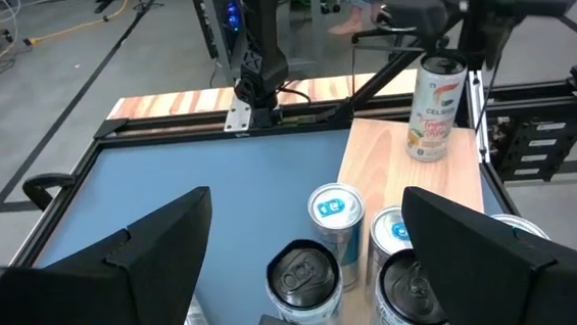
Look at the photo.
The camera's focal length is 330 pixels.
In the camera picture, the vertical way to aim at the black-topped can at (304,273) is down.
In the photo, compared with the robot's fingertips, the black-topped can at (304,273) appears lower.
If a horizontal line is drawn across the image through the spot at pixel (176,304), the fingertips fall above it.
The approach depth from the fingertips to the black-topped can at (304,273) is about 9.9 cm.
